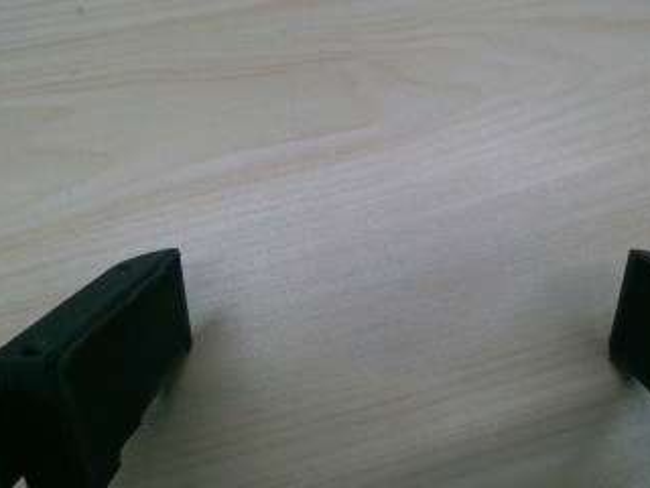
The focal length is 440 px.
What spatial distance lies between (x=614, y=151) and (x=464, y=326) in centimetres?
6.8

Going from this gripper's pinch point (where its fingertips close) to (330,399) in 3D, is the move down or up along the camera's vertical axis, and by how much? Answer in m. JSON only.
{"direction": "down", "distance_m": 0.026}

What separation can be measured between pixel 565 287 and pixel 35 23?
0.608 feet

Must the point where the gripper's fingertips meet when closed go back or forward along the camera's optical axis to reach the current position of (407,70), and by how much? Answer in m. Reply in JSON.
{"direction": "forward", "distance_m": 0.022}

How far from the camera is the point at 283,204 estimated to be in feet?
0.386

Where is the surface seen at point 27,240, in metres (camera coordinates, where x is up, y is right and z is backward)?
(0.001, -0.077, -0.120)

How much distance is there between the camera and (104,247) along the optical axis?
4.61 inches

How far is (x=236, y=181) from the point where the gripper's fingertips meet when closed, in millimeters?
50

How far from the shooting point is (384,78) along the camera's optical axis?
0.439ft

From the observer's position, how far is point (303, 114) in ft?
0.427

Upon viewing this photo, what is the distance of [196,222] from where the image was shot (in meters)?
0.118

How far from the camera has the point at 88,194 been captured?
124mm

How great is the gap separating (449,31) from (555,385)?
11.2cm

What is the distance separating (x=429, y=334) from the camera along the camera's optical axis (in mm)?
99

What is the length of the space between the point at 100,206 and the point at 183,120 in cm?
3.4

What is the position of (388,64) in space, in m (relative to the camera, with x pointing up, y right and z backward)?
(0.056, 0.020, -0.136)

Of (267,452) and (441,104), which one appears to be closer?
(267,452)

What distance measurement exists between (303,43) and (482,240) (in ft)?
0.283

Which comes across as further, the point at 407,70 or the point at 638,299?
the point at 407,70

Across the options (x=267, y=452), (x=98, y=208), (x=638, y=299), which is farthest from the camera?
(x=98, y=208)

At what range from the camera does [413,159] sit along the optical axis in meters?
0.120

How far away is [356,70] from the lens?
5.36 inches

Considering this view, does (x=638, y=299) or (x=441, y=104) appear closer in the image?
(x=638, y=299)

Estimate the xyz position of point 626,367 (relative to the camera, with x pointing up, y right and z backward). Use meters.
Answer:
(-0.026, 0.064, -0.088)

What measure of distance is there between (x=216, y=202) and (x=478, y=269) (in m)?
0.070

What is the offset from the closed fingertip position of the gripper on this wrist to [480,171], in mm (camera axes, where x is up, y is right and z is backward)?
(27, 24, -4)

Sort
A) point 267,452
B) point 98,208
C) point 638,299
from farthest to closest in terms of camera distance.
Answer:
point 98,208
point 267,452
point 638,299
